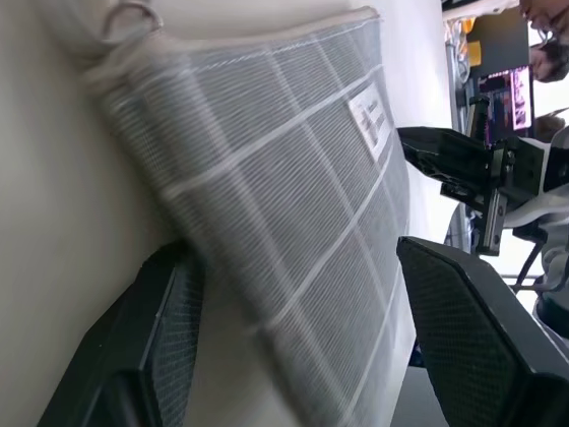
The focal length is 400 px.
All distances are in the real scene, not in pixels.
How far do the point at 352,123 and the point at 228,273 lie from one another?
8.7cm

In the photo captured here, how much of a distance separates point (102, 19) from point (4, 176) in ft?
0.10

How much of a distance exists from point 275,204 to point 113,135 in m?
0.04

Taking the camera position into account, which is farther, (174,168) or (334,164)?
(334,164)

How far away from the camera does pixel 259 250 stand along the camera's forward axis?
0.08 m

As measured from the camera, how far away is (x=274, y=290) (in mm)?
87

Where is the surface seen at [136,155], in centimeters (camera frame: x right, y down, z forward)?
(-2.8, -1.1, 7.5)

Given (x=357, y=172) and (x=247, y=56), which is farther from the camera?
(x=357, y=172)

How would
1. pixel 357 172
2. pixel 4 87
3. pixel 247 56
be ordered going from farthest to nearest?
pixel 357 172 → pixel 247 56 → pixel 4 87

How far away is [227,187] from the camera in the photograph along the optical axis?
0.260 feet

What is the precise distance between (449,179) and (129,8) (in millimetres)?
246

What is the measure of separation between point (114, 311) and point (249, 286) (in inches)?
1.04

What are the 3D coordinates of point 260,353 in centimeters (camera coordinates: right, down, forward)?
(-0.5, 3.1, 8.7)

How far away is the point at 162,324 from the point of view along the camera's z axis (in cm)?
6.6

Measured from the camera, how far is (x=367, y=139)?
157 millimetres

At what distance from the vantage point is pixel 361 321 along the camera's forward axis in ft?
0.39

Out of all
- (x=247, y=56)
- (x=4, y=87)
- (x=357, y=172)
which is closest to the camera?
(x=4, y=87)

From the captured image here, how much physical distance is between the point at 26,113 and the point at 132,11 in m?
0.03

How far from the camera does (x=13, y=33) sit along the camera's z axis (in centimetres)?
6.5

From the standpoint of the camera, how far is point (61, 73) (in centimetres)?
6.9

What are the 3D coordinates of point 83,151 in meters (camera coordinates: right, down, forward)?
(-0.037, -0.011, 0.072)

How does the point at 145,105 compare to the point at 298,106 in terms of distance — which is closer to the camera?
the point at 145,105

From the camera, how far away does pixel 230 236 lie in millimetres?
79
